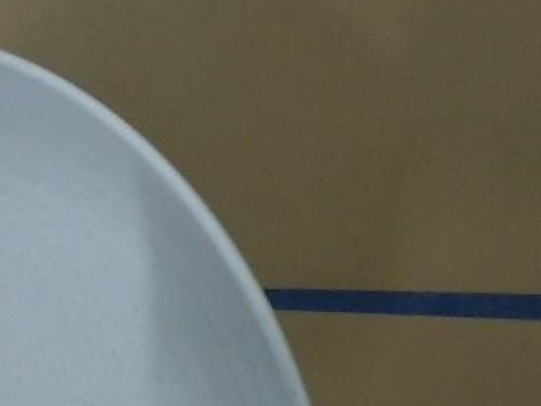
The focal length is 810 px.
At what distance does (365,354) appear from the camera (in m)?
0.349

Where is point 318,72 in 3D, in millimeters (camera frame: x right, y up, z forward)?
(22, 60, 369)

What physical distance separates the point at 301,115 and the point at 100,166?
0.674 ft

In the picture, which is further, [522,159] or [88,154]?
[522,159]

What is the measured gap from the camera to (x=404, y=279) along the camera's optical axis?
343mm

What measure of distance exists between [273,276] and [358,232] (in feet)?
0.153

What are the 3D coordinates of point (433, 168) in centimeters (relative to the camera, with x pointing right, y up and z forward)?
(6.9, 1.5, 34.0)

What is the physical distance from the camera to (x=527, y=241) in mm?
320

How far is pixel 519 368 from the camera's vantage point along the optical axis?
0.318 m

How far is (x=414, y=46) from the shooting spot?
1.142ft

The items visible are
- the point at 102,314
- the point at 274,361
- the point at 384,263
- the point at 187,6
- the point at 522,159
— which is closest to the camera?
the point at 274,361

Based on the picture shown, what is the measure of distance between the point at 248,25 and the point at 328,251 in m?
0.118

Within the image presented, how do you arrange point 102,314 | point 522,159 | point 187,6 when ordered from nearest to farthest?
1. point 102,314
2. point 522,159
3. point 187,6

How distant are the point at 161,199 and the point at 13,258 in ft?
0.134

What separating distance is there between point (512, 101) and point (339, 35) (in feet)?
0.279

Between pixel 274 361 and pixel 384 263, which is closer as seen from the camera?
pixel 274 361

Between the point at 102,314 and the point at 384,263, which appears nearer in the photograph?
the point at 102,314

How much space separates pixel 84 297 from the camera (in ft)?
0.606

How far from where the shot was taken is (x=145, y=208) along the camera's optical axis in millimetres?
176

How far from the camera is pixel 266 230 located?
376 millimetres

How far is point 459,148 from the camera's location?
33.5 cm

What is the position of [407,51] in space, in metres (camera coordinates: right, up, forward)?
(0.060, 0.066, 0.349)

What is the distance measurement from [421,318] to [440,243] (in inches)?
1.26
